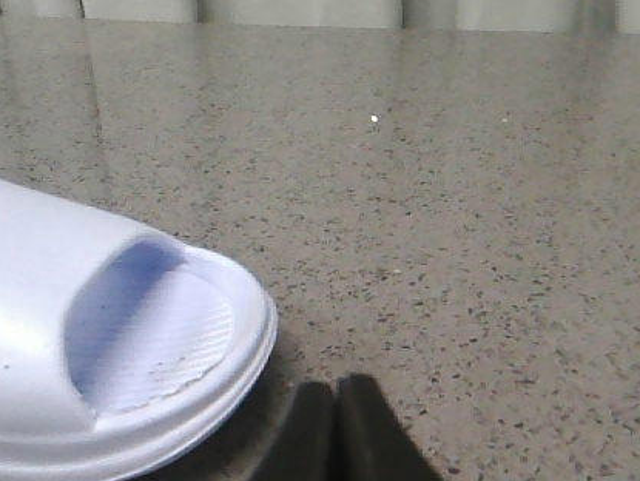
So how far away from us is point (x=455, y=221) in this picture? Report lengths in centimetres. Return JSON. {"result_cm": 32}
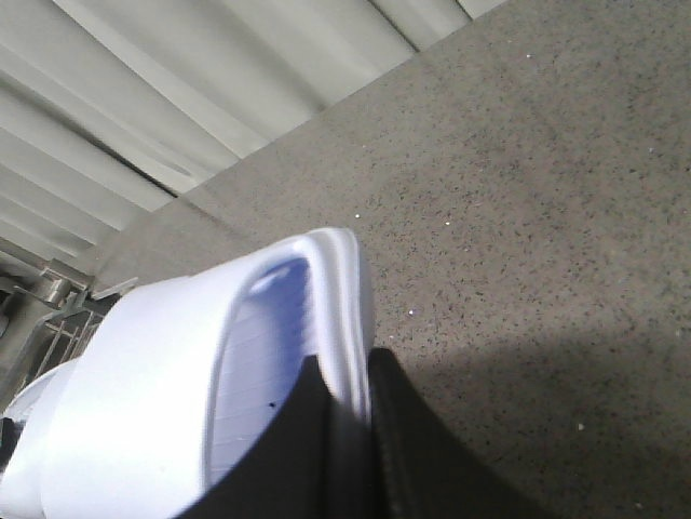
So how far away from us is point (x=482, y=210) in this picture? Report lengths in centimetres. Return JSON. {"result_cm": 40}
